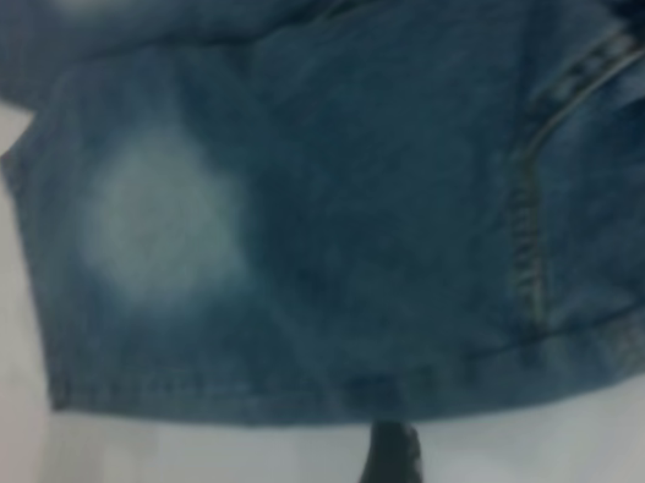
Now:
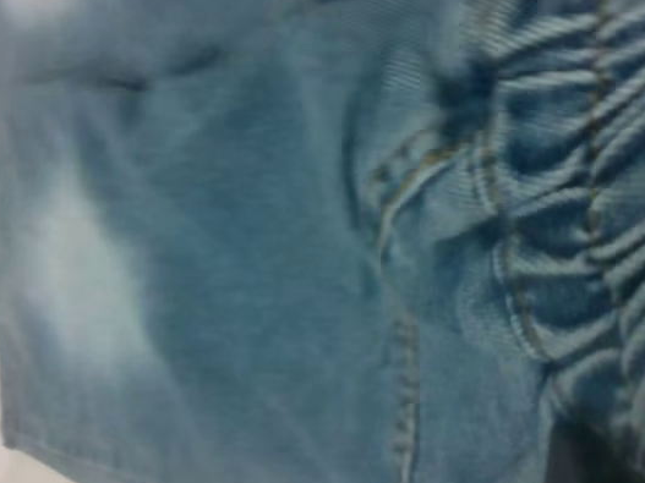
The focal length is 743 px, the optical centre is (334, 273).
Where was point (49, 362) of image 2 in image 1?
[111, 319]
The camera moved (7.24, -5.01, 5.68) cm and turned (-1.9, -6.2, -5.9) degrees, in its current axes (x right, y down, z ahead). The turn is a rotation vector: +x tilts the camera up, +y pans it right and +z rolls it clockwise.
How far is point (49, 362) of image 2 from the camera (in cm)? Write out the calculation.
In image 1: (111, 319)
Lens distortion: small
Corrected for the turn = (111, 319) rotated by (1.9, 6.2, 5.9) degrees = (194, 275)
Shift in x = 194 − 49 = 145 px
Pixels from centre = 194 − 334 = -140 px
Depth = (focal length × move right − pixels from centre × move ahead) ÷ shift = (743 × 7.24 − (-140) × 5.68) ÷ 145 = (5379.32 − (-795.2)) ÷ 145 = 6174.52 ÷ 145 = 42.6 cm
